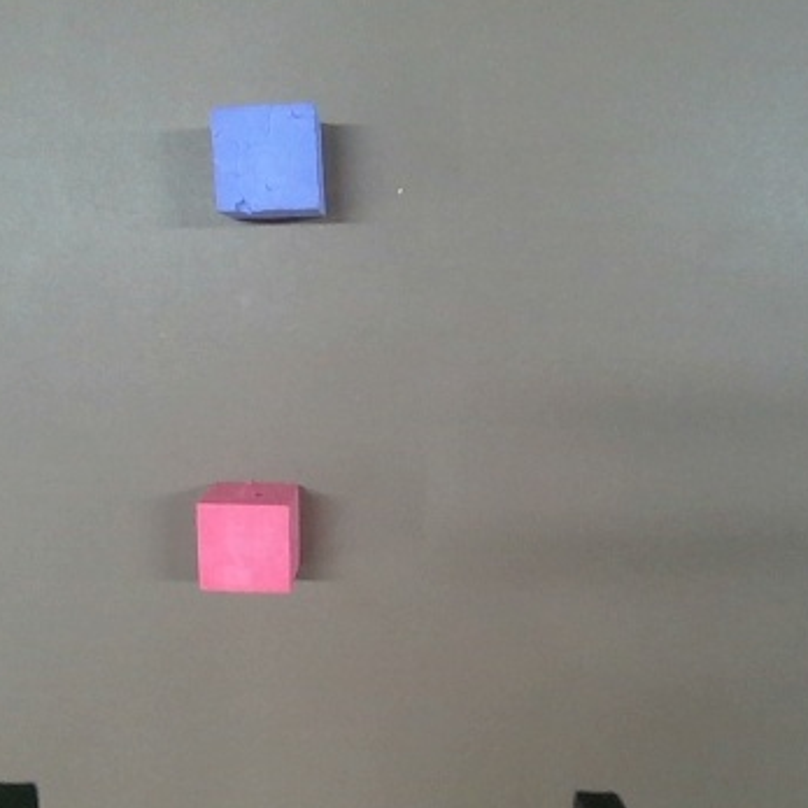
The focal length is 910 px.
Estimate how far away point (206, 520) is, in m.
0.580
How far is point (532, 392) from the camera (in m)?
0.612
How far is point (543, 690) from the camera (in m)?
0.662
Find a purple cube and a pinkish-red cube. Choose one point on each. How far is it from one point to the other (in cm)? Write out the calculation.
Purple cube: pixel (268, 159), depth ≈ 52.4 cm
Pinkish-red cube: pixel (247, 536), depth ≈ 58.1 cm
Gap across the image ≈ 22.2 cm
Depth gap = 58.1 − 52.4 = 5.7 cm
Straight-line distance = √(gap across the image² + depth gap²) = √(22.2² + 5.7²) = 22.9 cm
